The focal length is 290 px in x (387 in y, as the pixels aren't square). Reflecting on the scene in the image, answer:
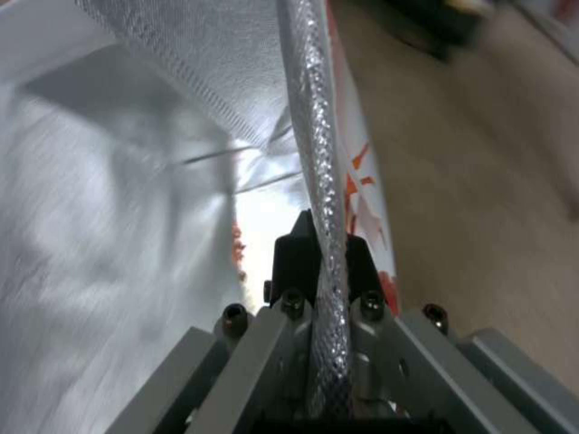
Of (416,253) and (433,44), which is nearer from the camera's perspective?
(416,253)

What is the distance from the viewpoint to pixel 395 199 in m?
0.583

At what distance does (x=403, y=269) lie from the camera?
0.515 meters

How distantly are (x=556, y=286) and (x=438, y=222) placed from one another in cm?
22.0

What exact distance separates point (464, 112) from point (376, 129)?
0.238 meters

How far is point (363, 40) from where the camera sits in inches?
30.45

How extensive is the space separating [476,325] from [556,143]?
18.36 inches

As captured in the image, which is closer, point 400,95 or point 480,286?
point 480,286

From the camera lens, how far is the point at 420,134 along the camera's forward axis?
0.660 m

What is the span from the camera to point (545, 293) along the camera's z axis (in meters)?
0.518

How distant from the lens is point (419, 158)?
2.067ft

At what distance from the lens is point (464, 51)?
2.537 ft

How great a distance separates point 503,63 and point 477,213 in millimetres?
421

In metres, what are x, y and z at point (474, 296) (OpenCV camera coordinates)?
(0.322, 0.098, 0.503)

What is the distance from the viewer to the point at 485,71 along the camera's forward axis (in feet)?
2.509

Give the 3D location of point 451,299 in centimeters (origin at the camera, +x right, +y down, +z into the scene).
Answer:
(27.6, 10.1, 49.6)

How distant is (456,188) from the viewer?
60.7cm

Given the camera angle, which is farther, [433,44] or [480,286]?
[433,44]

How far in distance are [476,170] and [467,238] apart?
14.8 cm

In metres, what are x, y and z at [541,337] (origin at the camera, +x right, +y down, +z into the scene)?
(0.419, 0.145, 0.482)

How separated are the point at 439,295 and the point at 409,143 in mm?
268
